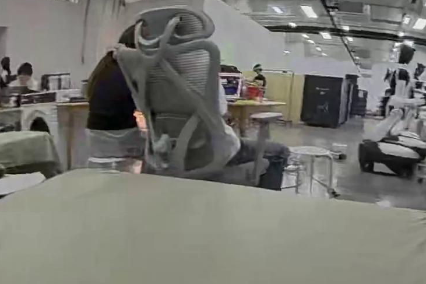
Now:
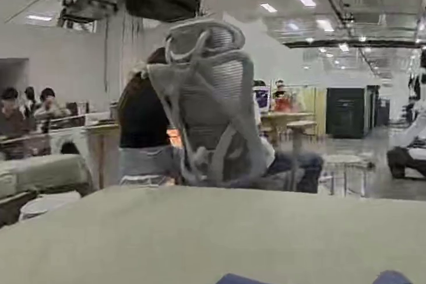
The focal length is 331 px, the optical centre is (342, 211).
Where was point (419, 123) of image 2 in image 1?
[393, 118]
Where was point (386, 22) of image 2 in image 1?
[370, 13]
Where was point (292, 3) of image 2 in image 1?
out of view
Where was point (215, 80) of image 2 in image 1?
[182, 68]
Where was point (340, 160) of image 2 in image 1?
[307, 152]
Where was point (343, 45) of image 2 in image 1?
[325, 33]
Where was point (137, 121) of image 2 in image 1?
[105, 103]
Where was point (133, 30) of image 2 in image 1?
[115, 3]
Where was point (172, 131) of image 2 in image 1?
[138, 115]
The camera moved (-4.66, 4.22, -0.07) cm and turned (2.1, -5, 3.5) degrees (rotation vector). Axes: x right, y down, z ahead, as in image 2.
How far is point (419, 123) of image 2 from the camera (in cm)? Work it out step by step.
Same point in image 1: (393, 118)
Lens distortion: small
Without the rotation = (393, 118) rotated by (-2.1, 5, -3.5) degrees = (417, 126)
Disparity in y = 126 - 123 = 3 px, too small to triangulate
Estimated depth: about 369.7 cm
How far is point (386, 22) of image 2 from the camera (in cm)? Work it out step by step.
Same point in image 1: (370, 13)
Lens distortion: too large to triangulate
Estimated depth: about 707.4 cm
